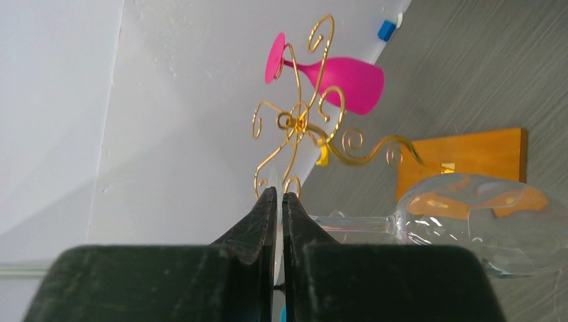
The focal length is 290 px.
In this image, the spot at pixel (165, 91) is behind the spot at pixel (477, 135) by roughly 22.5 cm.
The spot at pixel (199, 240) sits 101.6 cm from the camera.
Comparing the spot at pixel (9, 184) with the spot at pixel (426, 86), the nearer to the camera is the spot at pixel (426, 86).
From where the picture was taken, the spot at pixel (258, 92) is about 74.6 cm away.
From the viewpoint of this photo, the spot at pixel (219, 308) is 3.4 cm away.
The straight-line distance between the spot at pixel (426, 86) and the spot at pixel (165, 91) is 57.8 cm.
